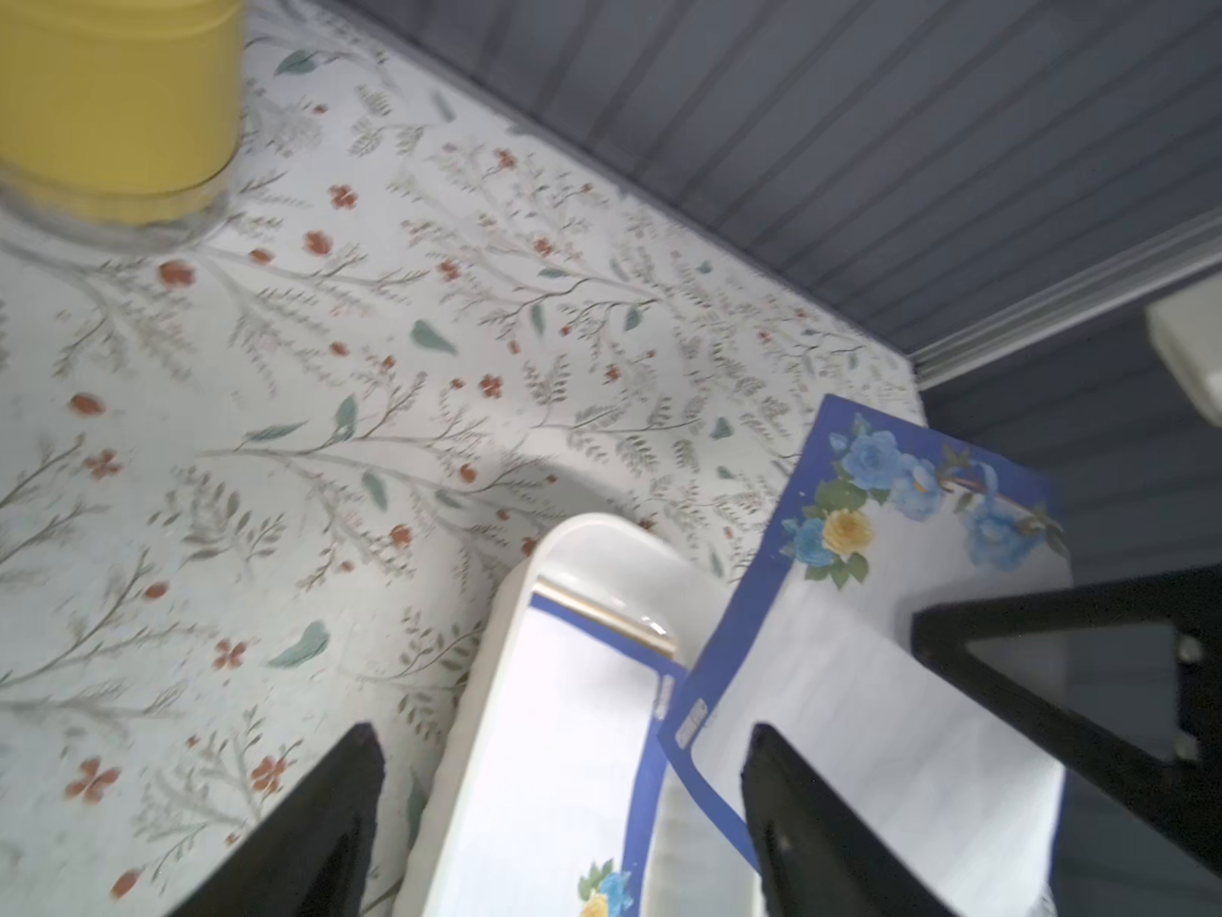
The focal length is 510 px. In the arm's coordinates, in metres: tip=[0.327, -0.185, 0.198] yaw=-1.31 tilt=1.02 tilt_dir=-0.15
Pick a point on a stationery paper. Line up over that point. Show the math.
Stationery paper: at (909, 523)
Where the gripper would land: (344, 726)
Error right in the image ~ 0.132 m
Error up in the image ~ 0.059 m
Image right, in the arm's axes = (cos(yaw), sin(yaw)) = (cos(-1.31), sin(-1.31)) = (0.258, -0.966)
Image up, in the arm's axes = (-sin(yaw), cos(yaw)) = (0.966, 0.258)
Move = error right * image right + error up * image up = 0.132 * (0.258, -0.966) + 0.059 * (0.966, 0.258) = (0.091, -0.112) m
Target = tip + move = (0.327, -0.185) + (0.091, -0.112) = (0.418, -0.297) m
Length of the move = sqrt(0.091**2 + (-0.112)**2) = 0.144 m
Lined up to begin with (within 0.02 m)? 0.144 >= 0.02, so no
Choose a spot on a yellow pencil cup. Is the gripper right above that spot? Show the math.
Yellow pencil cup: at (84, 97)
Where the gripper would land: (344, 726)
Error right in the image ~ -0.132 m
Error up in the image ~ 0.182 m
Image right, in the arm's axes = (cos(yaw), sin(yaw)) = (cos(-1.31), sin(-1.31)) = (0.258, -0.966)
Image up, in the arm's axes = (-sin(yaw), cos(yaw)) = (0.966, 0.258)
Move = error right * image right + error up * image up = -0.132 * (0.258, -0.966) + 0.182 * (0.966, 0.258) = (0.142, 0.174) m
Target = tip + move = (0.327, -0.185) + (0.142, 0.174) = (0.469, -0.011) m
Length of the move = sqrt(0.142**2 + 0.174**2) = 0.225 m
Lined up (within 0.02 m)? 0.225 >= 0.02, so no
